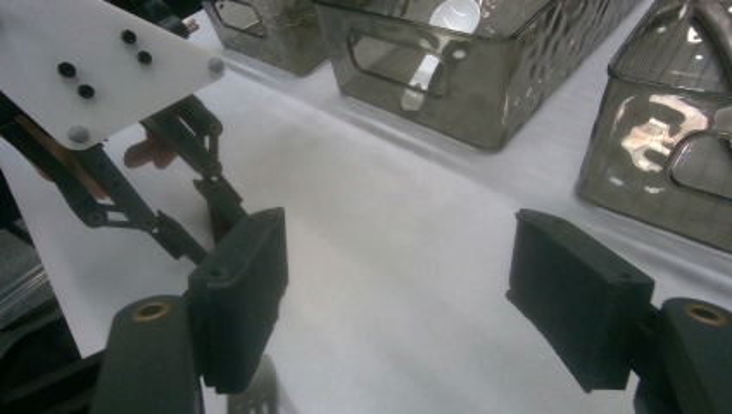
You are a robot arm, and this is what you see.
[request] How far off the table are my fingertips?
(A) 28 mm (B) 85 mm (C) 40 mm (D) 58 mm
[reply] (B)
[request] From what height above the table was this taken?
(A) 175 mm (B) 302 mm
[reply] (A)
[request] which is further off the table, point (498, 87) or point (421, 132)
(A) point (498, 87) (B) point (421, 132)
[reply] (A)
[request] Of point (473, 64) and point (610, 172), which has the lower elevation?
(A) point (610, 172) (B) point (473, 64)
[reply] (A)
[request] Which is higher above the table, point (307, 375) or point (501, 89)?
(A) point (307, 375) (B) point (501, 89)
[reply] (B)
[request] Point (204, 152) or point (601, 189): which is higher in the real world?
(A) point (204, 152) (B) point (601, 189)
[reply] (A)
